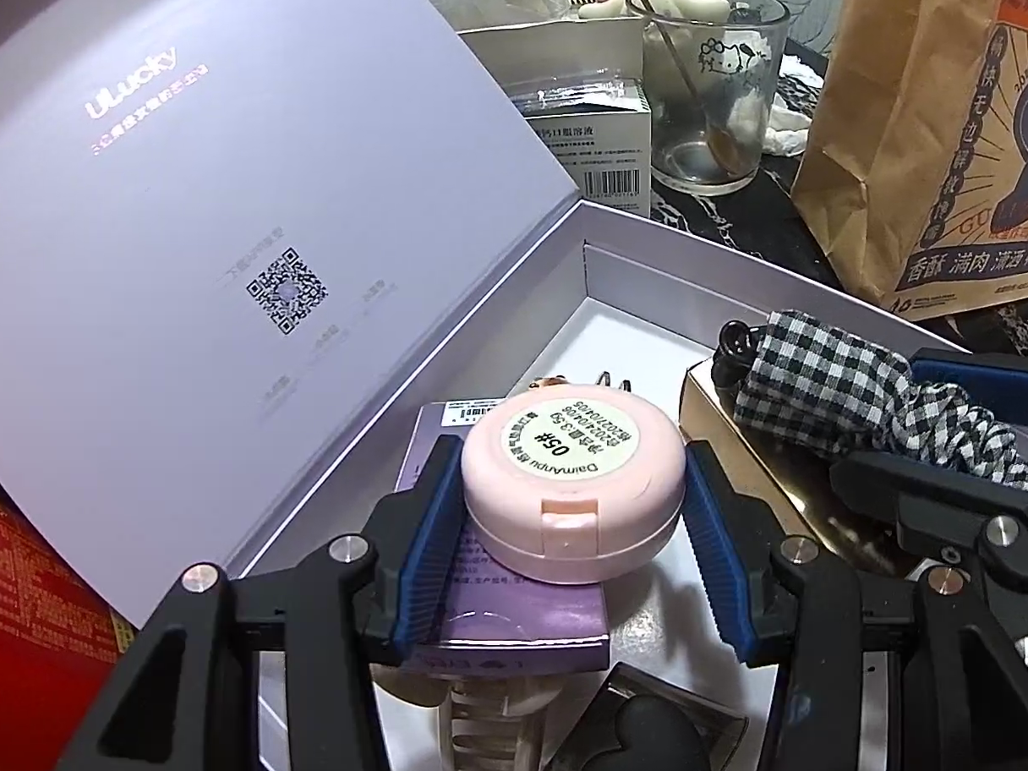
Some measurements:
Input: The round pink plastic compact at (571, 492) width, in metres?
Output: approximately 0.046 metres
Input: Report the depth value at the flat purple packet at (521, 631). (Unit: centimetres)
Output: approximately 8.5 centimetres
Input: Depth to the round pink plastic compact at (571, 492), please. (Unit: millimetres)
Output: approximately 96 millimetres
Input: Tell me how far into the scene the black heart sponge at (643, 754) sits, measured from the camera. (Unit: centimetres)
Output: approximately 9.8 centimetres
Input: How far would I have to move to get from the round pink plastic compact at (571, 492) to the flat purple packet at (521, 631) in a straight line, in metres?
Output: approximately 0.030 metres
